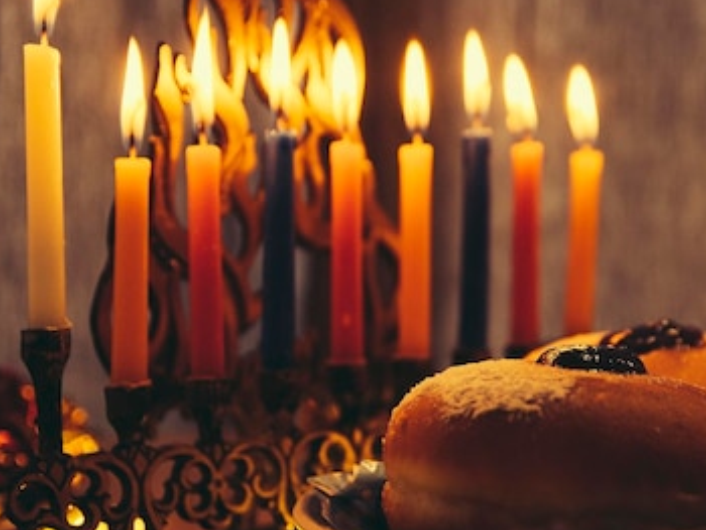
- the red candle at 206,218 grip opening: 0.9 cm
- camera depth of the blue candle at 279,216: 68.5 cm
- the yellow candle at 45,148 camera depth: 61.4 cm
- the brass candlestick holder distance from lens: 72.2 cm
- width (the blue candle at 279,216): 0.9 cm
